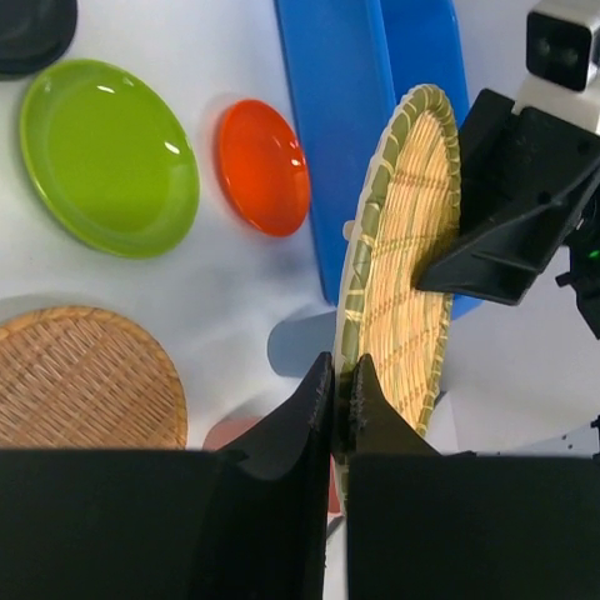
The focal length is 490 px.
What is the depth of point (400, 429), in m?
0.087
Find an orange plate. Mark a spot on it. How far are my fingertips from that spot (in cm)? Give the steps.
Where the fingertips would meet: pixel (345, 359), depth ≈ 14.9 cm
Orange plate: pixel (263, 174), depth ≈ 54.7 cm
Ahead = object depth − fingertip depth = 54.7 − 14.9 = 39.8 cm
Right of the fingertips ≈ -10.8 cm
Down from the fingertips ≈ -16.2 cm
Straight-line distance = √(ahead² + right² + down²) = √(39.8² + (-10.8)² + (-16.2)²) = 44.3 cm
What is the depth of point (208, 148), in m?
0.482
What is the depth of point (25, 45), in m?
0.321
